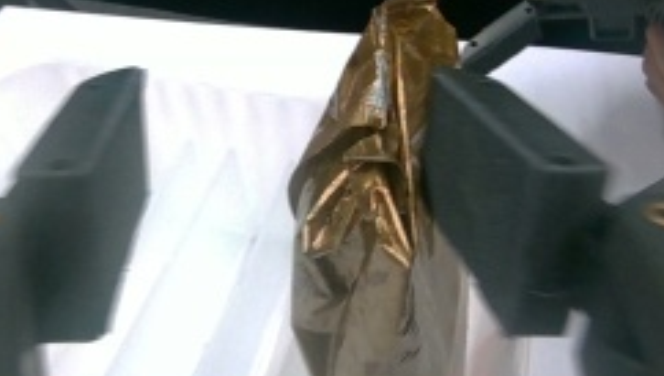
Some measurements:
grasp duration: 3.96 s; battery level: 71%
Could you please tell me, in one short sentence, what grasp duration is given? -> The grasp duration given is 3.96 s.
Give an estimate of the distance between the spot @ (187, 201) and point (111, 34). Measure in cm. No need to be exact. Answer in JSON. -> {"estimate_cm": 22}
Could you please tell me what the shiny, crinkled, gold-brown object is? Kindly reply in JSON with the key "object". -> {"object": "foil bag"}
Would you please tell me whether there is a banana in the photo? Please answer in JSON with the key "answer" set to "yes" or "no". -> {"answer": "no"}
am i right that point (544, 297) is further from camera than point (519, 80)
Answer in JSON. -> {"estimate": false}
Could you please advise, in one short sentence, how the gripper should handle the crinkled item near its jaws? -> Please close the jaws gently so that the thin wrapping isn't torn or crushed.
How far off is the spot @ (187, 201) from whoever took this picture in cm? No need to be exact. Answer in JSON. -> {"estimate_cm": 30}
